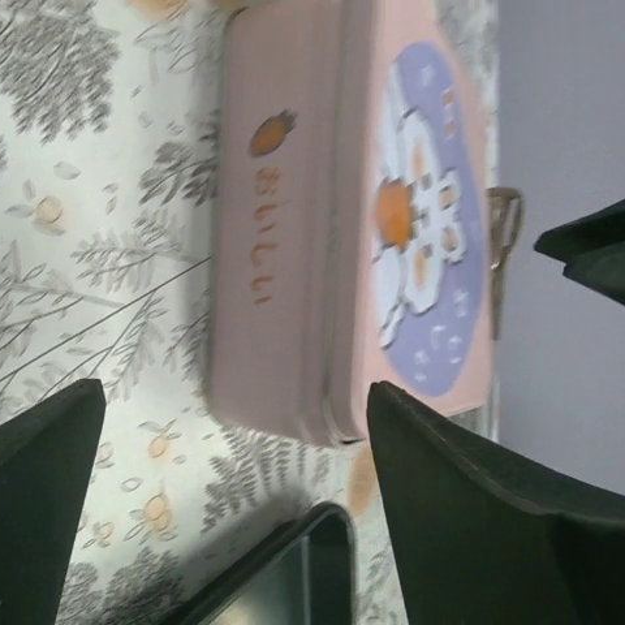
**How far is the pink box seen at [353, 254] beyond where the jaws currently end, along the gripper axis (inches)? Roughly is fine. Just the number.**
2

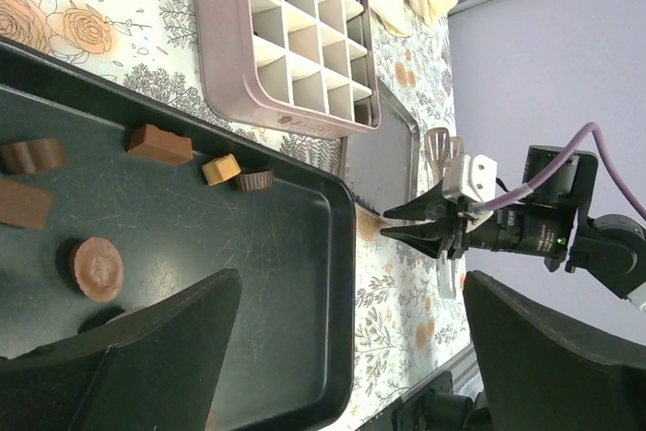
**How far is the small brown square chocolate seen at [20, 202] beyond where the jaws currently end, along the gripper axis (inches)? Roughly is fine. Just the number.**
2

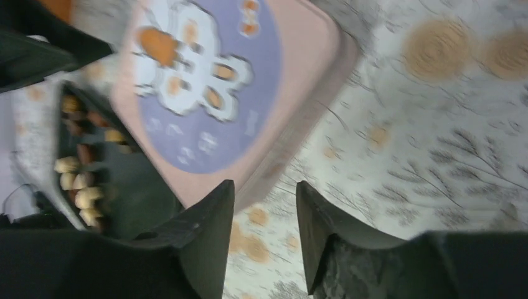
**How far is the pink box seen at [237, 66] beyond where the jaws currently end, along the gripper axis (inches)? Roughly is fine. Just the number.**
4

